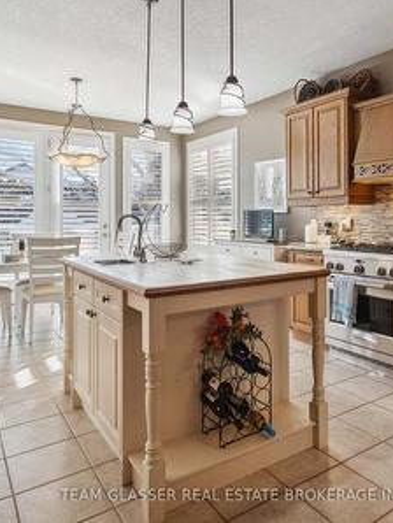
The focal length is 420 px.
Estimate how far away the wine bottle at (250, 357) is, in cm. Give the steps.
Edge pixels: (230, 343), (267, 375)
True size ≈ 23.7 cm
Size in pixels = √((267 − 230)² + (375 − 343)²) = 49 px
Depth = focal length × true size / size in pixels = 420 × 23.7 / 49 = 203.1 cm
